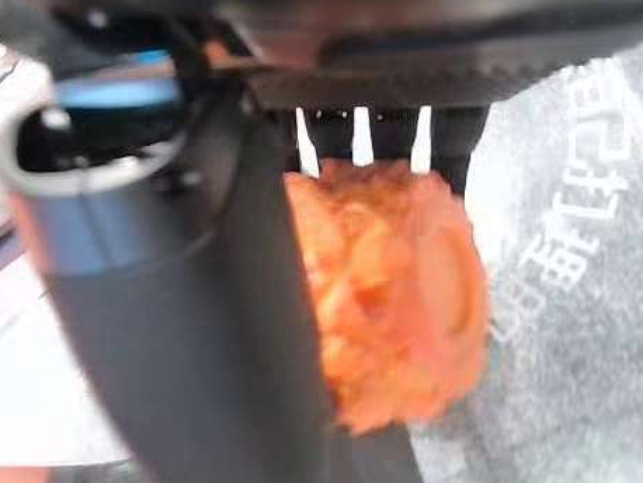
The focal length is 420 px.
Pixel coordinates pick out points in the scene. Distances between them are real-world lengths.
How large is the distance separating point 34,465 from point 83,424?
0.053 meters

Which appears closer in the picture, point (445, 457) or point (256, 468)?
point (256, 468)

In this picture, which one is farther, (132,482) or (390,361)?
(132,482)

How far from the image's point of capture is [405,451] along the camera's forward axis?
5.67 inches

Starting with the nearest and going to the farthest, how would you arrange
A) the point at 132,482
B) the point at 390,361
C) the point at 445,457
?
1. the point at 390,361
2. the point at 445,457
3. the point at 132,482

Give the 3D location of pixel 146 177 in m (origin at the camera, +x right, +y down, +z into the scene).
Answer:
(-0.016, -0.006, 0.040)

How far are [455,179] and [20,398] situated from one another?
1.199 ft

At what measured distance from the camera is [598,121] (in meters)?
0.149

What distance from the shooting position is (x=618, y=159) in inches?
5.47

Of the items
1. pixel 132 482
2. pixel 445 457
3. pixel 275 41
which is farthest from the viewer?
pixel 132 482

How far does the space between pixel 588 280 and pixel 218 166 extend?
13.0 cm

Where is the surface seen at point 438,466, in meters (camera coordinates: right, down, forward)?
(0.038, 0.073, 0.137)

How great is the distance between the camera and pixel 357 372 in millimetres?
90

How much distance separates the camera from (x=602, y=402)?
115 millimetres

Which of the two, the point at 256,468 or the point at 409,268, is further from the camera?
the point at 409,268

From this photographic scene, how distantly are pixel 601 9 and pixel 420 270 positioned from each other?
2.75 inches

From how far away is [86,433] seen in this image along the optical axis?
0.873ft

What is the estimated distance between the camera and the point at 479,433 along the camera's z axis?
133 mm

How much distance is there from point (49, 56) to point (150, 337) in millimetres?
32

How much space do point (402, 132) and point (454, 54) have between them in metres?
0.066

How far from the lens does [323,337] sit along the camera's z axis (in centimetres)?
8.7

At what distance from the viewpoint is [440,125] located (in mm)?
114

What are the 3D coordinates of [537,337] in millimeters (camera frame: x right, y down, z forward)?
(70, 31, 133)
